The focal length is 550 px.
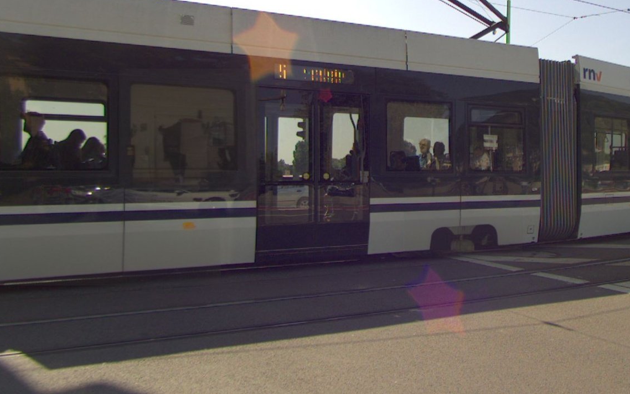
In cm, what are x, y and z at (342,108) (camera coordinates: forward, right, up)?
(813, 42, 127)

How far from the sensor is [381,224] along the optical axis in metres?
8.42

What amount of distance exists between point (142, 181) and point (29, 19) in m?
2.20

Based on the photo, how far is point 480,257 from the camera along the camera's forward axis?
8555 mm

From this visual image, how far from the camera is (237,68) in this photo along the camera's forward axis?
749cm

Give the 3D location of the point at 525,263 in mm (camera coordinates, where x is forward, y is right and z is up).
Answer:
(8024, 3190, -972)

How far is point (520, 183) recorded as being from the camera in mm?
9378

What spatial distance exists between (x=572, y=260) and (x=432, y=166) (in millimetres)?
2645

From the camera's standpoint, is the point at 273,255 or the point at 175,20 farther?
the point at 273,255

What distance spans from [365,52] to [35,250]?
5044 mm

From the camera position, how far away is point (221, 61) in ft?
24.4

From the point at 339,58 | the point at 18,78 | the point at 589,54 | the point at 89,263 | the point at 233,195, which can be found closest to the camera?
the point at 18,78

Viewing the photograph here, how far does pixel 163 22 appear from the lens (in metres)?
7.19

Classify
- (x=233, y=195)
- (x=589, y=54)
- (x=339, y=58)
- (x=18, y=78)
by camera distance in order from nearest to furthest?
(x=18, y=78), (x=233, y=195), (x=339, y=58), (x=589, y=54)

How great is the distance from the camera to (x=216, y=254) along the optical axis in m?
7.56

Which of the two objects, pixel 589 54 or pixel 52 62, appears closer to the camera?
pixel 52 62

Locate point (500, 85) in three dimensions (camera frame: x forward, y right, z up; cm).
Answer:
(918, 326, 187)

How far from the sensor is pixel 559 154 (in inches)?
392

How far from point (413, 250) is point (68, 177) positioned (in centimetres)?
534

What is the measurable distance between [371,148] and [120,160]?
4.41 metres

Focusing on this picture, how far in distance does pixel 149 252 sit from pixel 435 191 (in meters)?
4.39

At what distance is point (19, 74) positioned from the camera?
6.70 metres
